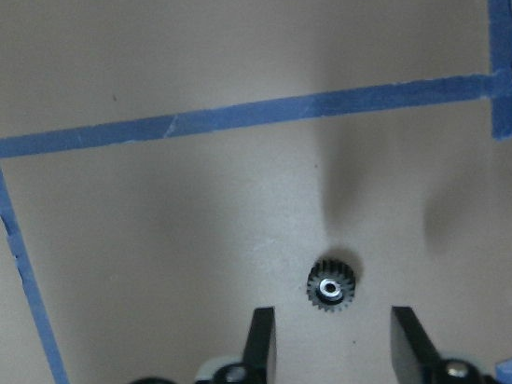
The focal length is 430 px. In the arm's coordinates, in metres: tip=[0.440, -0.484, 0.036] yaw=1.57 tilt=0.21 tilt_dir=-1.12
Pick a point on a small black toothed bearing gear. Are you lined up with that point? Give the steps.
Small black toothed bearing gear: pixel (330, 282)
Going straight down, the gripper lands at: (341, 287)
Gap right in the picture ≈ -0.005 m
Gap up in the picture ≈ 0.002 m
Picture right, in the arm's axes = (cos(yaw), sin(yaw)) = (cos(1.57), sin(1.57)) = (0.001, 1.000)
Picture up, in the arm's axes = (-sin(yaw), cos(yaw)) = (-1.000, 0.001)
Move = gap right · picture right + gap up · picture up = -0.005 · (0.001, 1.000) + 0.002 · (-1.000, 0.001) = (-0.002, -0.005) m
Target = tip + move = (0.440, -0.484) + (-0.002, -0.005) = (0.438, -0.489) m
Distance to move = √((-0.002)² + (-0.005)²) = 0.005 m
Lined up (within 0.02 m)? 0.005 < 0.02, so yes
